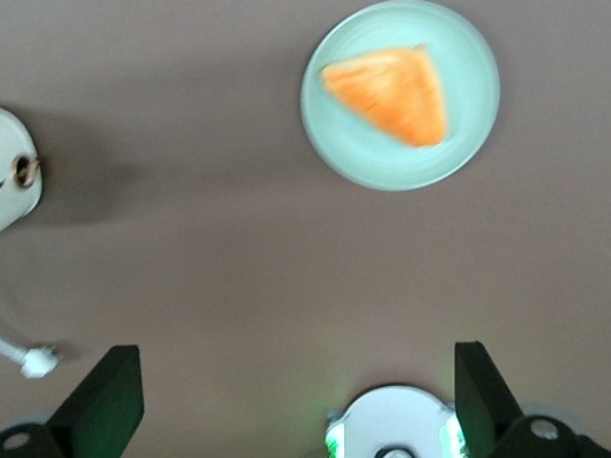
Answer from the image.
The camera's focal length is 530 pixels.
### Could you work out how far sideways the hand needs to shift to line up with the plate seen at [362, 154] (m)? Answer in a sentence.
The left/right gap between the gripper fingers and the plate seen at [362, 154] measures 0.036 metres to the right.

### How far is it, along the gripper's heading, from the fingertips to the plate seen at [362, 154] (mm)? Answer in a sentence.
The approach depth from the fingertips to the plate seen at [362, 154] is about 434 millimetres.

